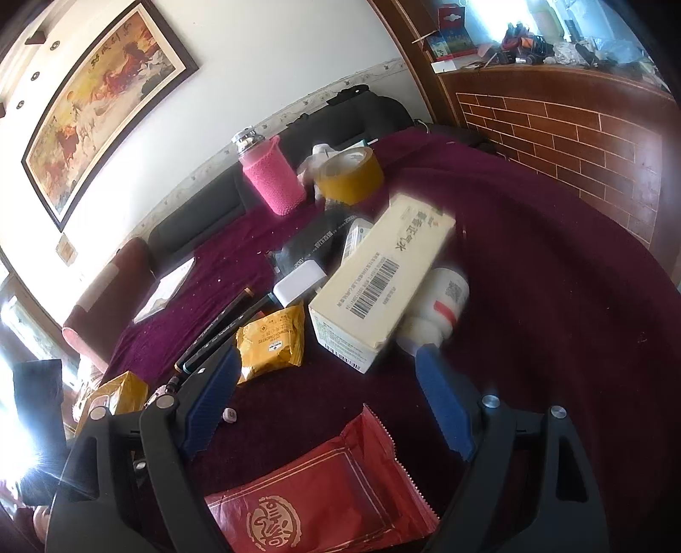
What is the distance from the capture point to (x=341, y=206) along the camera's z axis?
0.31 meters

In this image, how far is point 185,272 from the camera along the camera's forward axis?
0.56m

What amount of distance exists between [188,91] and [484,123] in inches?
63.98

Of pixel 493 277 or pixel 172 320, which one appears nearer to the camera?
pixel 493 277

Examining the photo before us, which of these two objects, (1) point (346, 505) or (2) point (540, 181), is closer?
(1) point (346, 505)

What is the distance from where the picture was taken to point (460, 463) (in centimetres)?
10.0

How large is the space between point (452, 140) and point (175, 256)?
1.61 metres

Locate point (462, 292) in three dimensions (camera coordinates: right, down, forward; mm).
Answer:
(87, 8, 154)

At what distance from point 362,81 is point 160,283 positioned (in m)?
1.53

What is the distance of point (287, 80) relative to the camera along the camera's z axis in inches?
47.96

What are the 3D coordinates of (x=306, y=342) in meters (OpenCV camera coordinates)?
(-0.019, 0.054, 0.223)

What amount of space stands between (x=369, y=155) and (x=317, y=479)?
1.269 feet

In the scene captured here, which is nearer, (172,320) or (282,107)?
(172,320)

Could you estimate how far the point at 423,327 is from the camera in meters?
0.15

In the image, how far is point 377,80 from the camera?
125.2 centimetres

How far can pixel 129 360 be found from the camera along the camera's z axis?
16.35 inches

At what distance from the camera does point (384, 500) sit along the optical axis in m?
0.09

